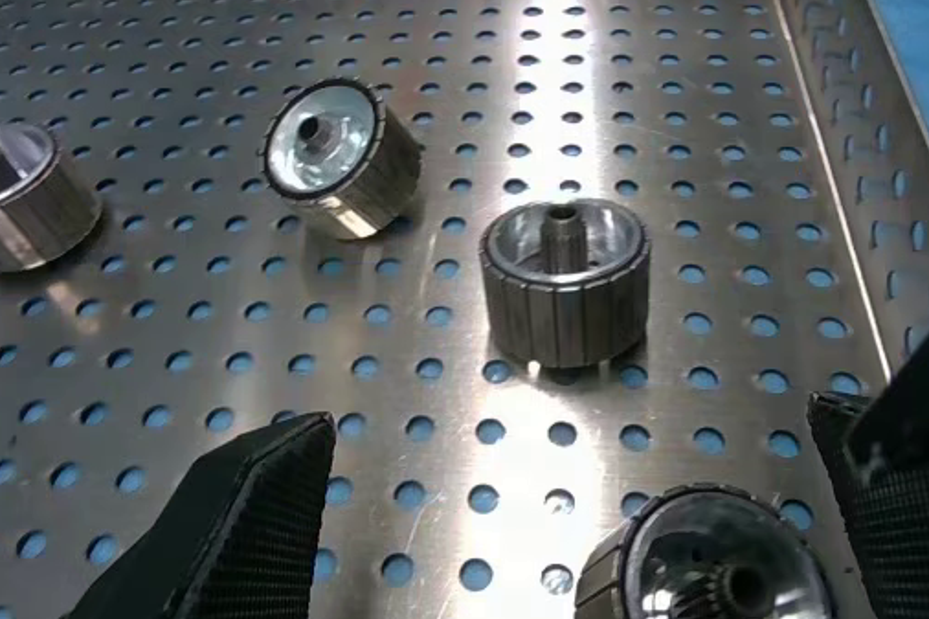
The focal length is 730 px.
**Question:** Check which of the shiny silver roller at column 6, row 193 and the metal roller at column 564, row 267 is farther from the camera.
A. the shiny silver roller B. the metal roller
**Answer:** A.

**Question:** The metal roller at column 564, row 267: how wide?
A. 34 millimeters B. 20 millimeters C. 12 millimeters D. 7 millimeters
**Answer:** A.

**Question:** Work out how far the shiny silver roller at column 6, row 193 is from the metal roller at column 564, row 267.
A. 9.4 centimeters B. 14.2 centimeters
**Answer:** B.

